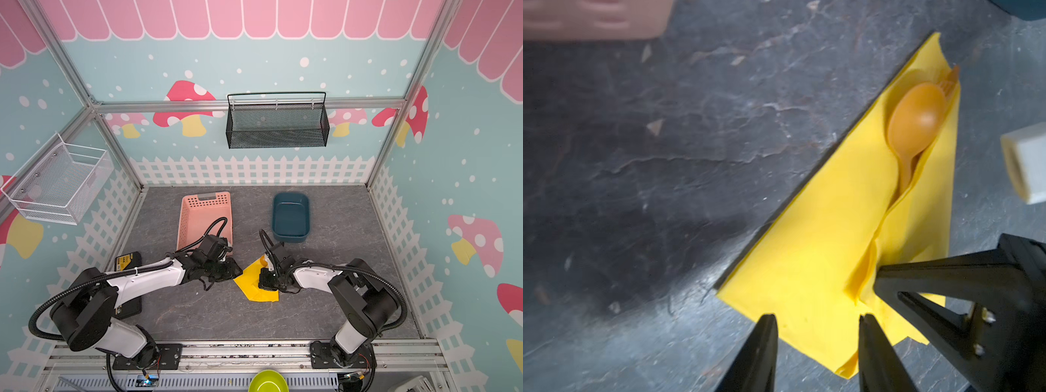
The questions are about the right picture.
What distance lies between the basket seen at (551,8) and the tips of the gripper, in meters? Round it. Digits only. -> 0.13
